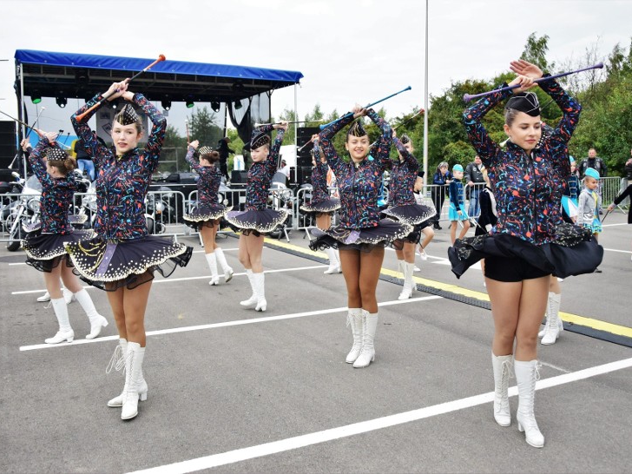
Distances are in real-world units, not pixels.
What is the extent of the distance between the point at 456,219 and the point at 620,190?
12.8 m

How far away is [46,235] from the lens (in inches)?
242

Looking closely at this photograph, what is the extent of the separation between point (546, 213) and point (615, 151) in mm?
24300

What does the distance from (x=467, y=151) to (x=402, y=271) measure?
2504 cm

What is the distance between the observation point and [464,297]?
7.68 m

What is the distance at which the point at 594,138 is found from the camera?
2598 cm

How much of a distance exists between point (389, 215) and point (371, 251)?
2447 mm

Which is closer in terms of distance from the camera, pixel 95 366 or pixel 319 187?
pixel 95 366

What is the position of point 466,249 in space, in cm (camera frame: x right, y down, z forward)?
(104, 9, 382)

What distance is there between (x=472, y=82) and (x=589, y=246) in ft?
111

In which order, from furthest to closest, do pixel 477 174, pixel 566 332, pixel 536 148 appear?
pixel 477 174
pixel 566 332
pixel 536 148

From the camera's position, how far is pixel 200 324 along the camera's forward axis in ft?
21.9

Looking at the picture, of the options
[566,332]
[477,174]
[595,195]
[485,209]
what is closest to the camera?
[485,209]

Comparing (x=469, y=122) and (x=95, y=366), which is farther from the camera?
(x=95, y=366)

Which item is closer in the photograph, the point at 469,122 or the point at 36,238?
the point at 469,122

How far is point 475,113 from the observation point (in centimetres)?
386

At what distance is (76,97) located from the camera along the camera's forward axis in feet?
57.8

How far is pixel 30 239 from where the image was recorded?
6162mm

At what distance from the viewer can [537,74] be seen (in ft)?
12.4

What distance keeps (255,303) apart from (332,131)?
2.88 m

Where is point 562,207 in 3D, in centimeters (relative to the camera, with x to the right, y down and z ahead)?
(288, -34, 644)

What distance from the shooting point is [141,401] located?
446cm

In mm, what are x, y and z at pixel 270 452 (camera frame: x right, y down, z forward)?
(-287, 1365, 3564)
